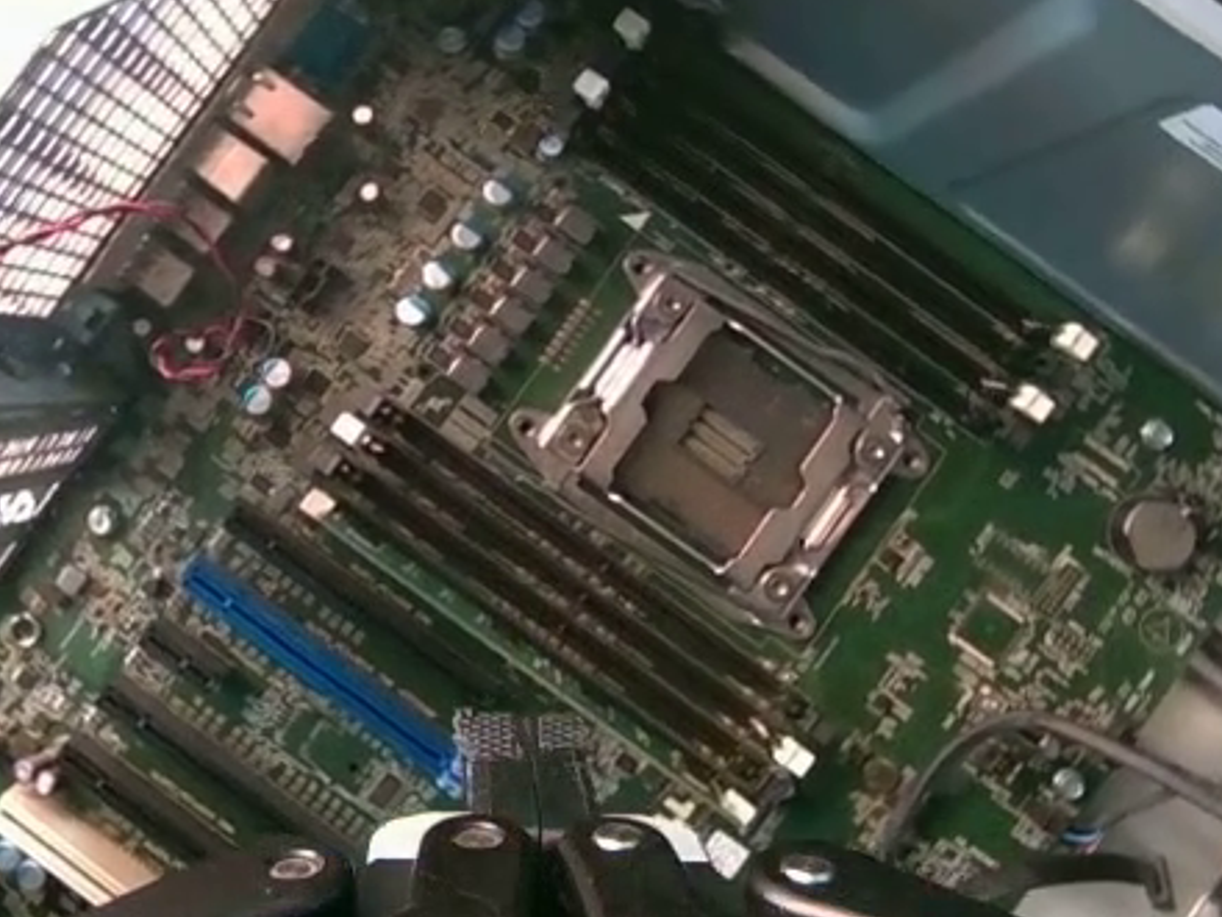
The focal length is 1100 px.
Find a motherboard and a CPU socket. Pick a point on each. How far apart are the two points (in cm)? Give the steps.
Motherboard: pixel (581, 393), depth ~ 31.1 cm
CPU socket: pixel (726, 440), depth ~ 31.2 cm
Gap across the image ~ 4.3 cm
Depth gap = 31.2 - 31.1 = 0.1 cm
Distance = sqrt(gap across the image**2 + depth gap**2) = sqrt(4.3**2 + 0.1**2) = 4.3 cm
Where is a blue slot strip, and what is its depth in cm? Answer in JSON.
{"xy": [248, 615], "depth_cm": 30.3}
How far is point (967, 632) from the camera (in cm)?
30.9
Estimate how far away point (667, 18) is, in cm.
31.5
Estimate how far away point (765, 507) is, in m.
0.309
